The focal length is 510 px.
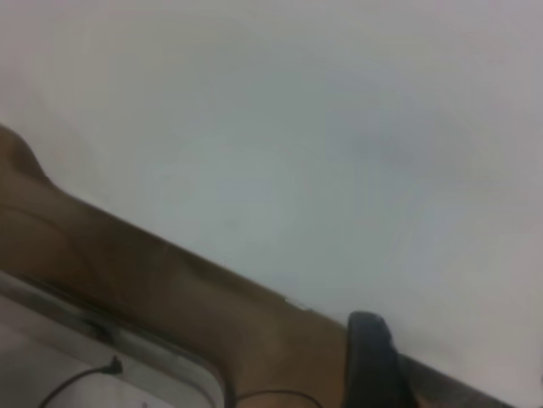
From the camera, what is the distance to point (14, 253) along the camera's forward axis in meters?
0.403

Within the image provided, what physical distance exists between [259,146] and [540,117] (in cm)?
23.4

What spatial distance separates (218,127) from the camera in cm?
41.8

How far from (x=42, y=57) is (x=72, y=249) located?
15.5 cm

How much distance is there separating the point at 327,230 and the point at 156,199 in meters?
0.139

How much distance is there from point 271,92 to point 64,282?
0.223 m

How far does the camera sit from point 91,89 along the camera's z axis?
41.6cm

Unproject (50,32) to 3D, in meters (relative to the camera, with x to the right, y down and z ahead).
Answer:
(-0.173, -0.140, 0.417)

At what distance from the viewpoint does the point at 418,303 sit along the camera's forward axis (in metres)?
0.411

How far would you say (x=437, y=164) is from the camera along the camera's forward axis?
0.423 meters

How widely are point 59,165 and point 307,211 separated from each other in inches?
7.82

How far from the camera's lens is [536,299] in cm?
41.5

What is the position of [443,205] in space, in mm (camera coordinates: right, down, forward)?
(143, -2, 420)

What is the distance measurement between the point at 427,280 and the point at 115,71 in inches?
11.81

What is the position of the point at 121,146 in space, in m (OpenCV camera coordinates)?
(-0.115, -0.049, 0.412)

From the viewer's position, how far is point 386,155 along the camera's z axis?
42.3cm

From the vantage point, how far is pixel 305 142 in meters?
0.421

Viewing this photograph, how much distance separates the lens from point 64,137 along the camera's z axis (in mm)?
410
